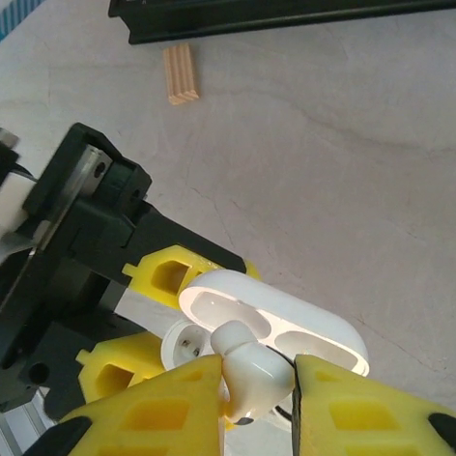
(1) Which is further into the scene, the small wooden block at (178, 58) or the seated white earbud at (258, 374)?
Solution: the small wooden block
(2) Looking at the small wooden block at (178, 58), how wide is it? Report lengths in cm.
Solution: 2.9 centimeters
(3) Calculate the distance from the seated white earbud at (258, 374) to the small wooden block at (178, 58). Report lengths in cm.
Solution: 37.2 centimeters
